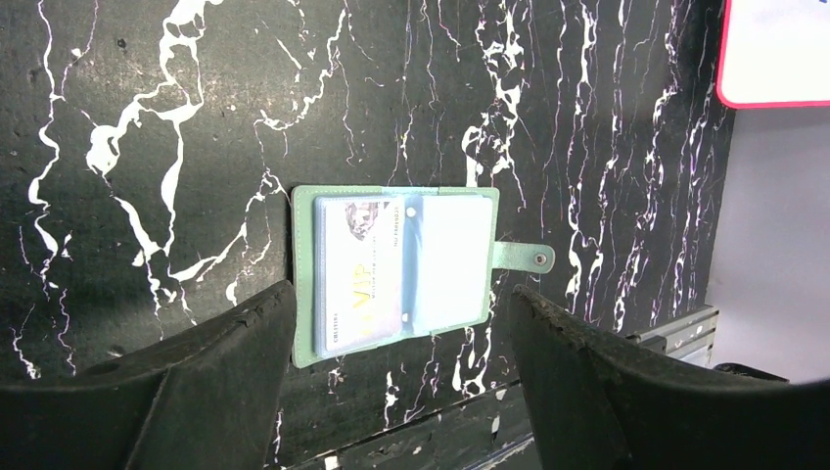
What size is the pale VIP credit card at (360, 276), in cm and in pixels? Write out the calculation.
Real span ≈ 9.1 cm
Edge pixels: (360, 197), (360, 347)
Span in the image = 347 − 197 = 150 px
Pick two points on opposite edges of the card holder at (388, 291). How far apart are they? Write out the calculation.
Real span ≈ 9.9 cm
Edge pixels: (422, 188), (422, 335)
Span in the image = 335 − 188 = 147 px
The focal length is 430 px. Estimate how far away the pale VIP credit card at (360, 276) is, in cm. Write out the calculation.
Depth = focal length × real span / span in the image = 430 × 9.1 / 150 = 26.1 cm
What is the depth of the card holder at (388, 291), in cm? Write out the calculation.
Depth = focal length × real span / span in the image = 430 × 9.9 / 147 = 29.0 cm
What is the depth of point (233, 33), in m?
0.200
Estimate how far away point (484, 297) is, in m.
0.325
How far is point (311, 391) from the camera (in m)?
0.257
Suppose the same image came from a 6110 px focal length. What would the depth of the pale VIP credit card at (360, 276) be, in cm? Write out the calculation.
Depth = focal length × real span / span in the image = 6110 × 9.1 / 150 = 370.7 cm
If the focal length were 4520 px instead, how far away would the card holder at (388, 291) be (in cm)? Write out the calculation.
Depth = focal length × real span / span in the image = 4520 × 9.9 / 147 = 304.4 cm
